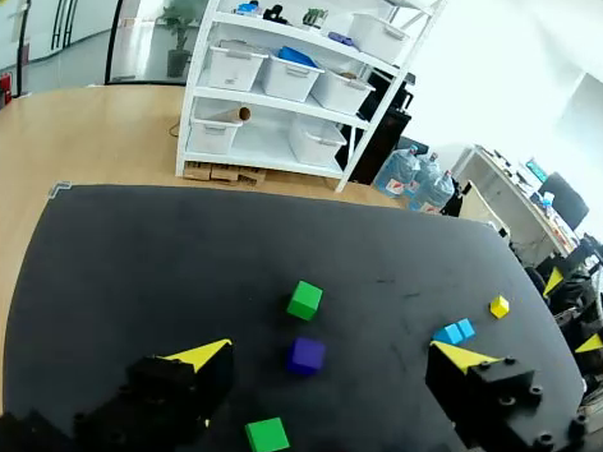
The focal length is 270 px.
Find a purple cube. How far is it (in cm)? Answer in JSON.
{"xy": [305, 361], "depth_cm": 24.9}
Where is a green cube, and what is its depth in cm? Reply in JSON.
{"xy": [265, 433], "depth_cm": 18.6}
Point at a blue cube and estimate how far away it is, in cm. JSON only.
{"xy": [466, 330], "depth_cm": 37.2}
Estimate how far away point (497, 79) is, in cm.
203.9
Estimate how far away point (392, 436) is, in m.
0.249
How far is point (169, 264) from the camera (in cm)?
28.2
